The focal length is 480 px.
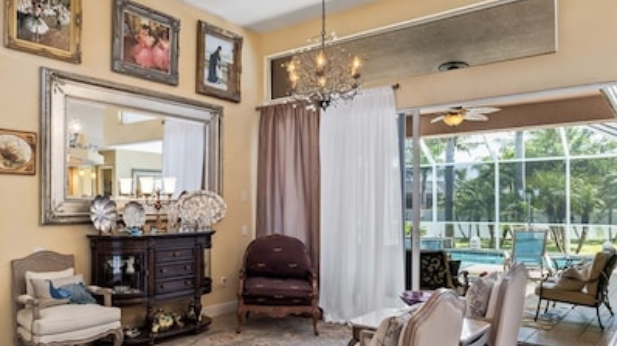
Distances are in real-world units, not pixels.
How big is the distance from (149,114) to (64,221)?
1512 millimetres

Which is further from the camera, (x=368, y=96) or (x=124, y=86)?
(x=368, y=96)

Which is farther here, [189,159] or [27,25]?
[189,159]

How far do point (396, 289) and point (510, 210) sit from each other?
6.00 m

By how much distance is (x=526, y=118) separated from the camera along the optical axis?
8559 mm

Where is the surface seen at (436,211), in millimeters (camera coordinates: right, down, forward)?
(2712, 877, 11023)

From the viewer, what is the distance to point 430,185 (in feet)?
36.8

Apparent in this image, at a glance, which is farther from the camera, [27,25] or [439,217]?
[439,217]

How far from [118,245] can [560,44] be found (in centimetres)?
440

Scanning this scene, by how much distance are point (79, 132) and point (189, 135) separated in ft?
4.69

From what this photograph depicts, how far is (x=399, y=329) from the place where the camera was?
89.6 inches

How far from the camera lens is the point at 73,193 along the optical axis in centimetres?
429

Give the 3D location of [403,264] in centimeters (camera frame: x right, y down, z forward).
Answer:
(103, 102, 550)

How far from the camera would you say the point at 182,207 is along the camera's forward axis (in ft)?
17.2

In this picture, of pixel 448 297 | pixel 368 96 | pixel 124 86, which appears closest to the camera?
pixel 448 297

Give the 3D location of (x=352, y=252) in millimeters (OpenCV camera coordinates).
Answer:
(490, 928, 5690)

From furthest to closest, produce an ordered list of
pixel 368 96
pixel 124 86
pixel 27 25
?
pixel 368 96 → pixel 124 86 → pixel 27 25

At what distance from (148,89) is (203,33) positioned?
44.0 inches

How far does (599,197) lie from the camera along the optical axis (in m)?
10.2

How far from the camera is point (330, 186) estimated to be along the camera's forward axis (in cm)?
589

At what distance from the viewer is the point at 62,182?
418cm

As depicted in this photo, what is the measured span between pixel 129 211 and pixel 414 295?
2.79 meters

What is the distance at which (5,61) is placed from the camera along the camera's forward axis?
383cm
